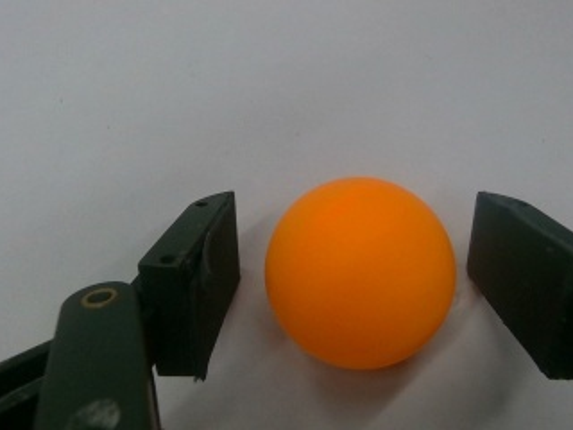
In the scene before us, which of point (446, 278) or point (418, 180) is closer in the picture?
point (446, 278)

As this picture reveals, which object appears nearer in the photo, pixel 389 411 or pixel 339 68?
pixel 389 411

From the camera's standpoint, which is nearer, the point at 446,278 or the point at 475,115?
the point at 446,278

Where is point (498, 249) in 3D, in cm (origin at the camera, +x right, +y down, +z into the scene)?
(4.5, 0.7, 7.9)

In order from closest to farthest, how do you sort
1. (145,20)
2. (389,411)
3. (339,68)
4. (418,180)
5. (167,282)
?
(167,282) → (389,411) → (418,180) → (339,68) → (145,20)

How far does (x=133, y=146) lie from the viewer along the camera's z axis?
13.3 cm

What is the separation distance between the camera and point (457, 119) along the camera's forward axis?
12.9cm

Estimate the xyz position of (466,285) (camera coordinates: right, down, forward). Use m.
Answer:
(0.047, 0.019, 0.099)

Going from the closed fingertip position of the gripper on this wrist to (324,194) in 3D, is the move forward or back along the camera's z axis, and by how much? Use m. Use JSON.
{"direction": "back", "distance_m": 0.033}

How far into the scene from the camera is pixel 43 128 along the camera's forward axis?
0.140 metres

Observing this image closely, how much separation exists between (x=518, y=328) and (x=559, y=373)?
10 millimetres

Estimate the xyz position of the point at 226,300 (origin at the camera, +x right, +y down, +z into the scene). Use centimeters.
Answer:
(-1.3, 1.8, 8.4)

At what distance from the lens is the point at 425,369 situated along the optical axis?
0.304ft

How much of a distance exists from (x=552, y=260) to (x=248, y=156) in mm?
91

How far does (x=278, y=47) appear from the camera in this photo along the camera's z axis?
0.499 feet

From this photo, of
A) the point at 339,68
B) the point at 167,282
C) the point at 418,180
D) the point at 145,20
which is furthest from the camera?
the point at 145,20

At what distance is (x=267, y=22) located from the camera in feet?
0.525

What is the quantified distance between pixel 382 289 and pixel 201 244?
0.034 meters

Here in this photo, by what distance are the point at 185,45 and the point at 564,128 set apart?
143 millimetres

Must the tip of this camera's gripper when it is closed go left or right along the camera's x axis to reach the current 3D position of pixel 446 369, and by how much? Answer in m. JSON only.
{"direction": "right", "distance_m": 0.021}

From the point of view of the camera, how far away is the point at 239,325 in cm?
10.2

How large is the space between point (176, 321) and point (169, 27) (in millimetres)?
138

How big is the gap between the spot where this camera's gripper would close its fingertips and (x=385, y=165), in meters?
0.025

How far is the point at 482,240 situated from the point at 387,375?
0.039 m

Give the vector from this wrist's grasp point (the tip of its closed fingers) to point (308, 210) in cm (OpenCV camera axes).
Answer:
(-1.4, -0.3, -3.4)

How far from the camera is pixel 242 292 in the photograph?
106mm

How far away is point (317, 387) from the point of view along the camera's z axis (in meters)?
0.093
